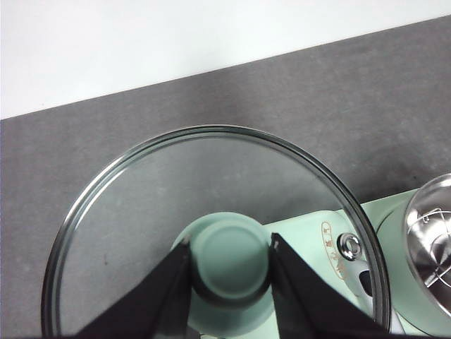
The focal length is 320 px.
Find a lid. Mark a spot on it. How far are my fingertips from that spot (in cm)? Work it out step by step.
Where the fingertips would meet: at (233, 246), depth ≈ 12.3 cm
Lid: at (187, 174), depth ≈ 46.2 cm
Ahead = object depth − fingertip depth = 46.2 − 12.3 = 33.9 cm
Right of the fingertips ≈ -6.4 cm
Down from the fingertips ≈ -2.3 cm
Straight-line distance = √(ahead² + right² + down²) = √(33.9² + (-6.4)² + (-2.3)²) = 34.6 cm
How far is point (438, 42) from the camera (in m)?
0.582
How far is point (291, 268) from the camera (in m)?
0.094
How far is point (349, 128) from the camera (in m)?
0.511
